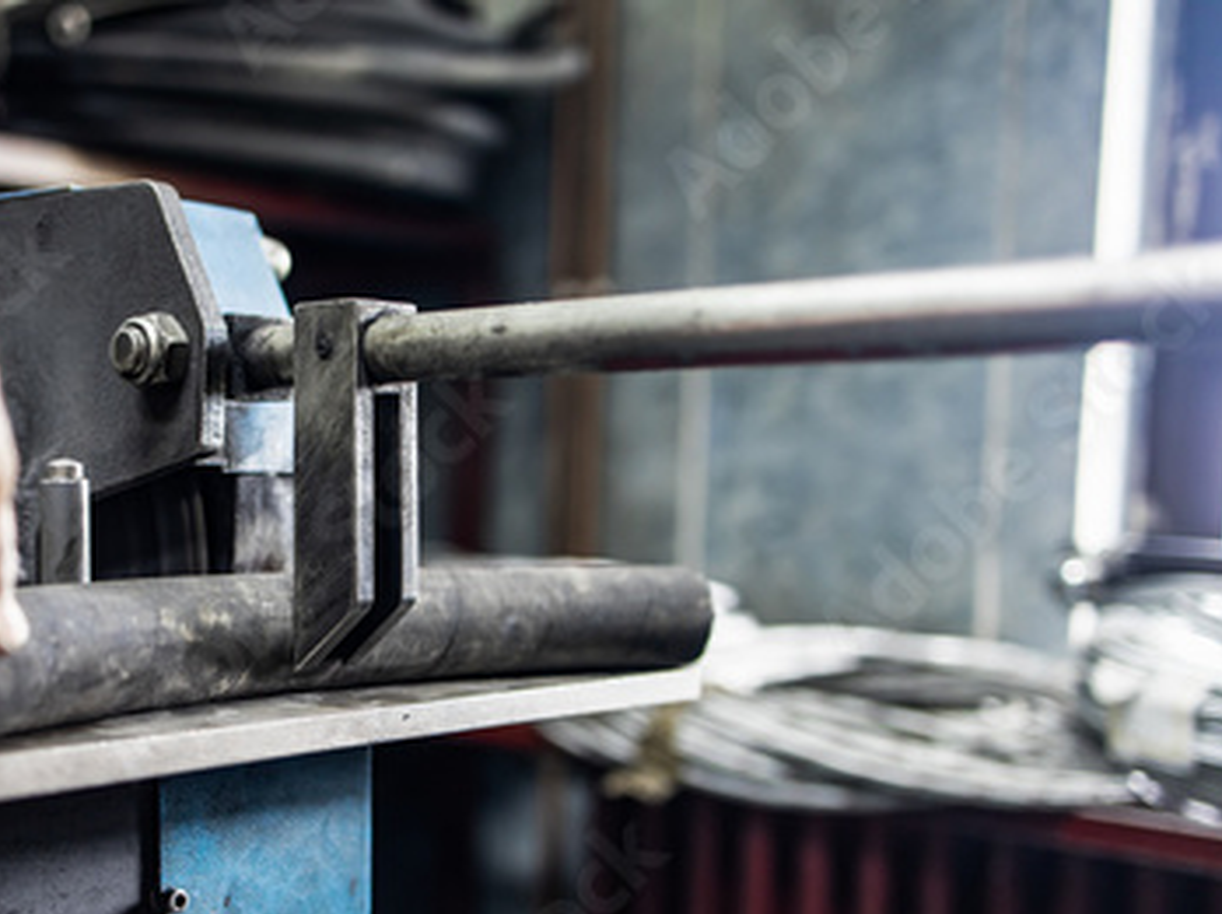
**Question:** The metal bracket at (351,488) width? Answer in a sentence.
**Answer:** The breadth of the metal bracket at (351,488) is about 3.2 cm.

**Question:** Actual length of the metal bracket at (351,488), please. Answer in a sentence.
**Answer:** The estimated length of the metal bracket at (351,488) is 9.4 cm.

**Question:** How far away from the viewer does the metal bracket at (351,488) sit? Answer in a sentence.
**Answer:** Looking through the camera, the metal bracket at (351,488) is about 55.3 cm away.

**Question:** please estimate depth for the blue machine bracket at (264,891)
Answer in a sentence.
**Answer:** The blue machine bracket at (264,891) is at a depth of 60.0 cm.

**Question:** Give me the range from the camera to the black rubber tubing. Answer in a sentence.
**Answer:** The z-distance from the camera to the black rubber tubing is 50.4 cm.

